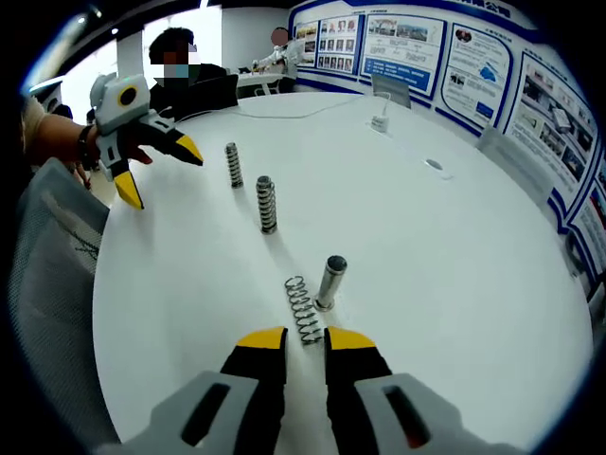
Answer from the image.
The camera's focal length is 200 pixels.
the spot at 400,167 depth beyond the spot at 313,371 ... 19 cm
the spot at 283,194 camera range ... 23 cm
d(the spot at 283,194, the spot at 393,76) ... 255 cm
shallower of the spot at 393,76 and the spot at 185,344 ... the spot at 185,344
